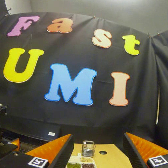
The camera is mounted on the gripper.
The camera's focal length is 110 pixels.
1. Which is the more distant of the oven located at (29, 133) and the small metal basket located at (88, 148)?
The more distant is the small metal basket.
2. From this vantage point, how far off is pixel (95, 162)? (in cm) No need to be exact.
Depth: 43 centimetres.
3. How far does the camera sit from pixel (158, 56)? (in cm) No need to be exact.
89 centimetres, roughly.
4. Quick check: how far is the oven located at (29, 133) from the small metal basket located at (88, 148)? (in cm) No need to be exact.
Roughly 34 centimetres.
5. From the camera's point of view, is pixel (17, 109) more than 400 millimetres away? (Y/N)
Y
